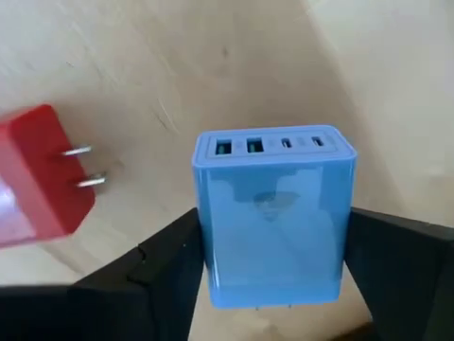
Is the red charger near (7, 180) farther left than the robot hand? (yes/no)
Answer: Yes.
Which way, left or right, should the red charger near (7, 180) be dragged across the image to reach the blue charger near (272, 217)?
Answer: Right.
